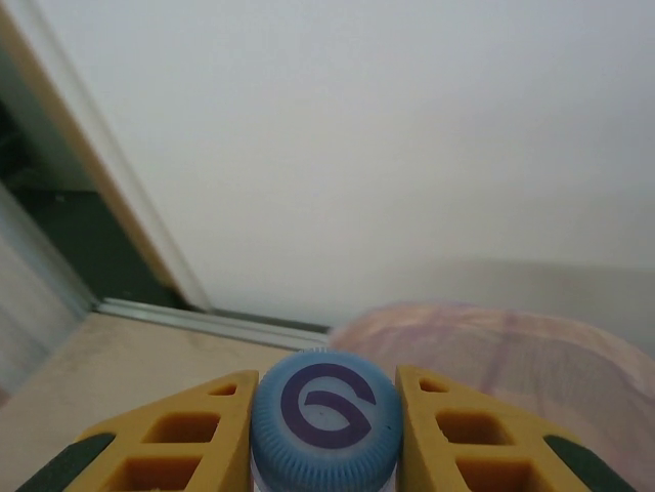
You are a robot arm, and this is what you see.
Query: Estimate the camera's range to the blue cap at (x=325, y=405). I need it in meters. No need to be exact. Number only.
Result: 0.08
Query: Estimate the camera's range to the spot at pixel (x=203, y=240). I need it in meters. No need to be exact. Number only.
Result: 0.79
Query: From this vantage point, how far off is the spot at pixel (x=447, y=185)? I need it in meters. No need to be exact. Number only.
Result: 0.51
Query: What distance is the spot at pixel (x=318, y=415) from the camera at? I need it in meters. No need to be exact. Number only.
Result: 0.08
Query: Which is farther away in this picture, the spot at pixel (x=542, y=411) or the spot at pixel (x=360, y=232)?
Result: spot at pixel (x=360, y=232)
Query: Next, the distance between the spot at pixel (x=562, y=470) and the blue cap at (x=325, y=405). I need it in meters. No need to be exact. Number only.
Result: 0.04
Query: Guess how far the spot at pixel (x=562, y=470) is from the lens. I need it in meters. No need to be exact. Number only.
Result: 0.05
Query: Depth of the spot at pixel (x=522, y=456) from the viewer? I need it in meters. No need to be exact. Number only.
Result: 0.06
